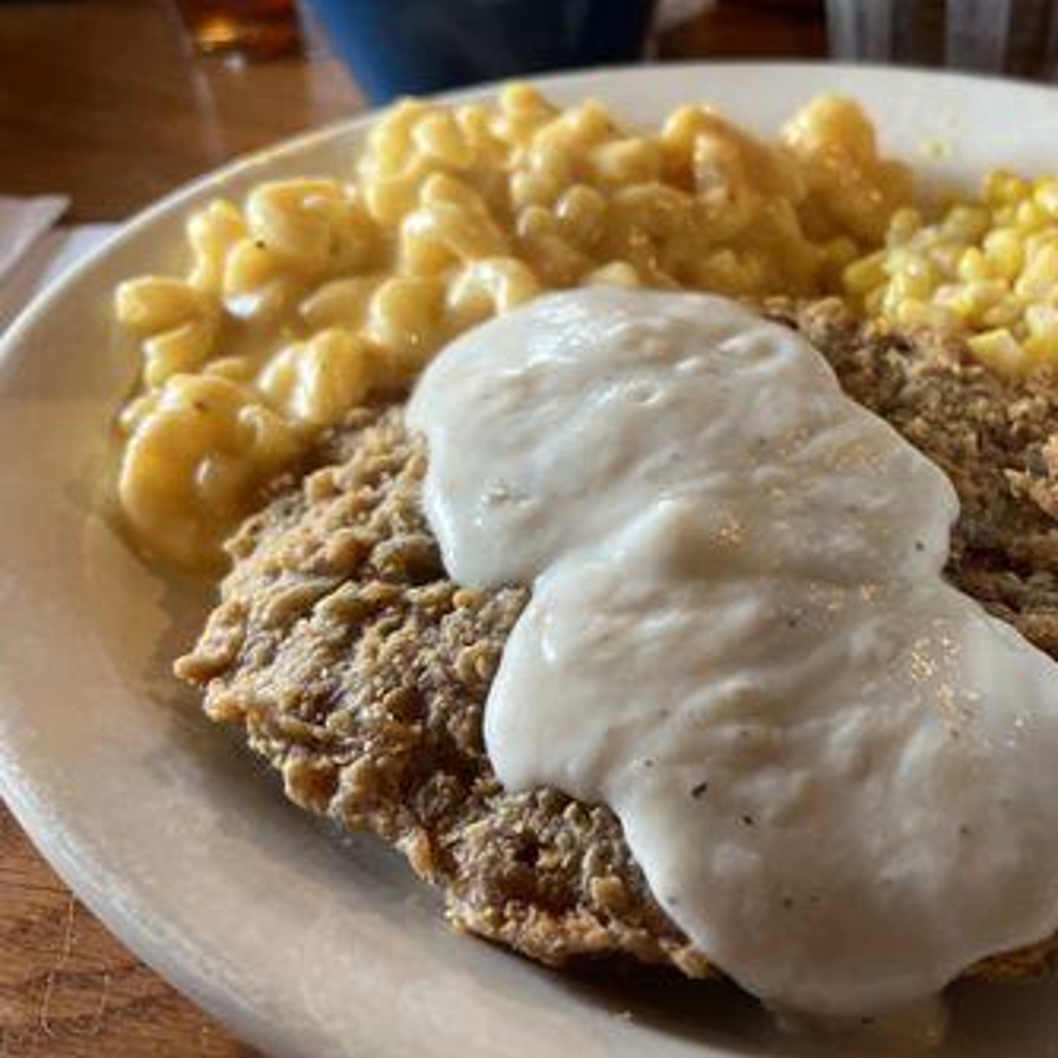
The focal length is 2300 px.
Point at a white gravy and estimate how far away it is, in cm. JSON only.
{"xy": [752, 644], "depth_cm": 30.0}
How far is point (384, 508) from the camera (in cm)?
33.4
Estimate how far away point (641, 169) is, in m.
0.412
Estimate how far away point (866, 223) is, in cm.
43.3
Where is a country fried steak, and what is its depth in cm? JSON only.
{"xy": [559, 863], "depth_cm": 29.5}
